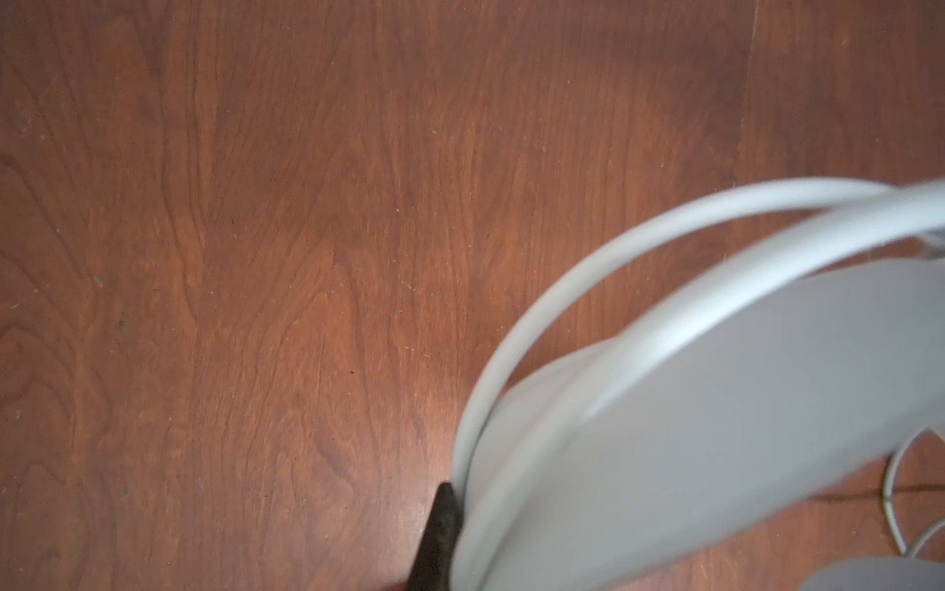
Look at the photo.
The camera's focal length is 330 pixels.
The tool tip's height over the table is 12 cm.
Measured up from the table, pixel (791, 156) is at 0 cm.
